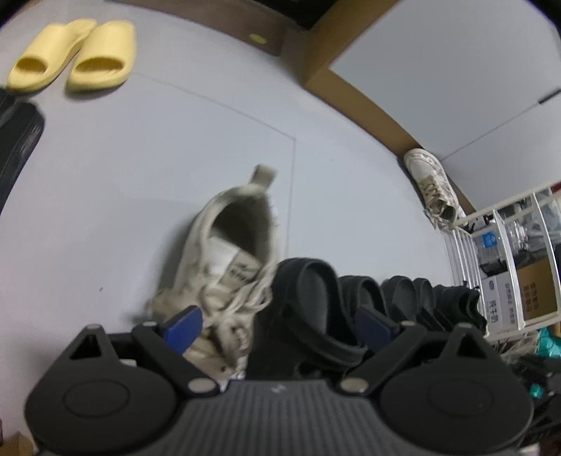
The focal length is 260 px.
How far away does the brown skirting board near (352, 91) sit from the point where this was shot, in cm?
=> 55.8cm
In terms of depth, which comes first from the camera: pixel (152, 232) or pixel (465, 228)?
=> pixel (152, 232)
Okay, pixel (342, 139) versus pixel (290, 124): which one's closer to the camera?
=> pixel (290, 124)
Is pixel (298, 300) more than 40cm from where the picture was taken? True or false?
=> false
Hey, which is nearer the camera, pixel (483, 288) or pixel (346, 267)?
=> pixel (346, 267)
